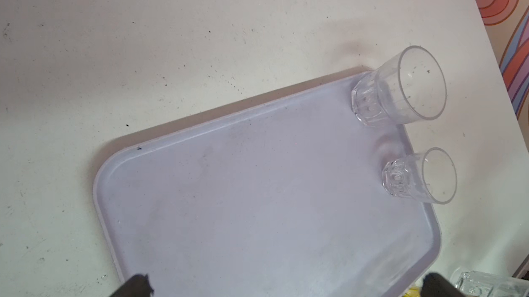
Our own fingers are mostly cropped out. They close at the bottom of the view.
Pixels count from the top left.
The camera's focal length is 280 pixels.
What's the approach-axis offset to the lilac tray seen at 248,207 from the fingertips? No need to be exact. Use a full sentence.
Counting only the direction the gripper points, the lilac tray seen at 248,207 is ahead of the jaw tips by 17 cm.
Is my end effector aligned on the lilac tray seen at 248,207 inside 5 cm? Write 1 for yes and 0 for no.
0
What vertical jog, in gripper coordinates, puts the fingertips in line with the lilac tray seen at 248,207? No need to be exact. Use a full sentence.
The up/down move of the end effector in its own frame that lines it up with the lilac tray seen at 248,207 is 11 cm down.
